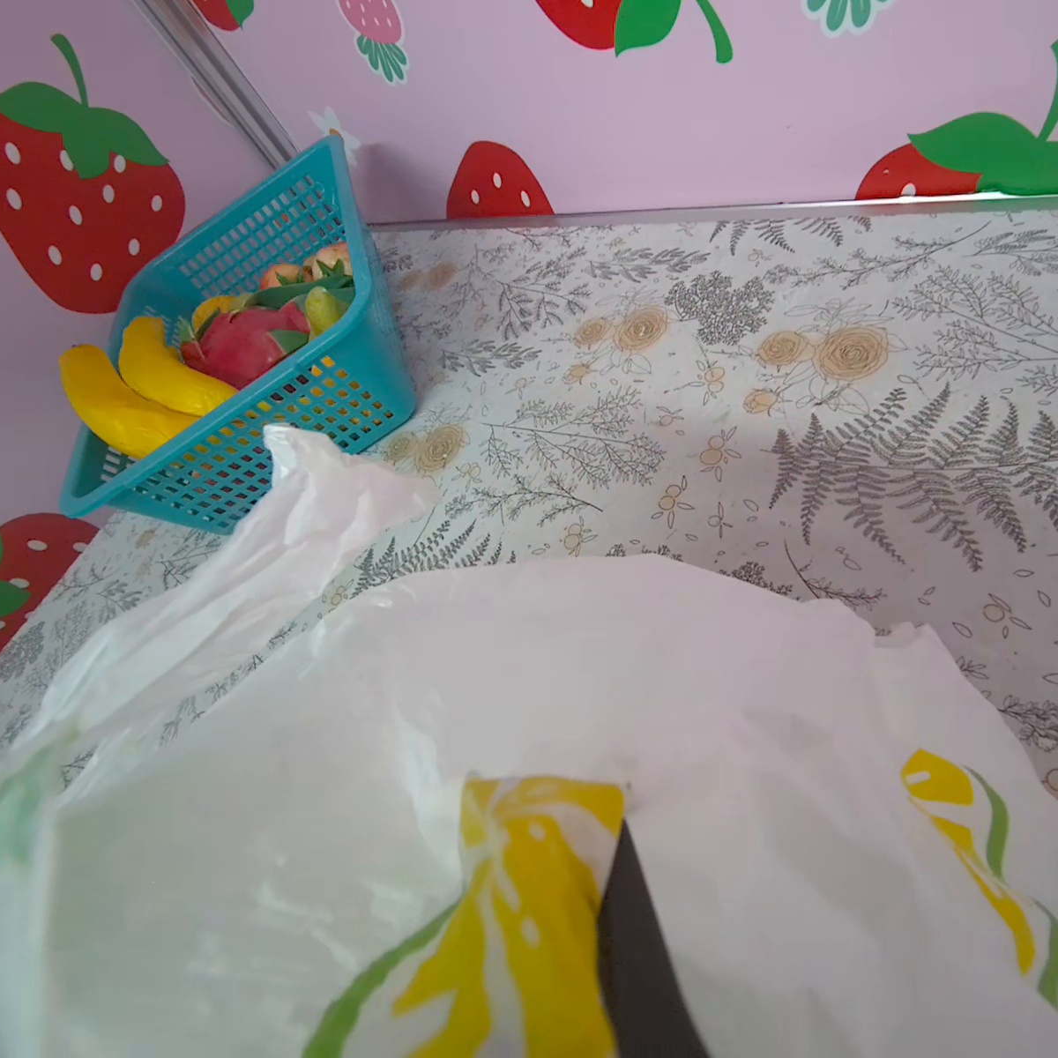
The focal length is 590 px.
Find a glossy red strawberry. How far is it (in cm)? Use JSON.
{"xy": [80, 192], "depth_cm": 58.4}
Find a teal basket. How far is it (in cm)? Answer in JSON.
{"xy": [339, 387], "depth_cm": 41.7}
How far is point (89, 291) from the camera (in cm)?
60.3
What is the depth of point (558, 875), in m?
0.082
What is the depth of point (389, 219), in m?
0.730
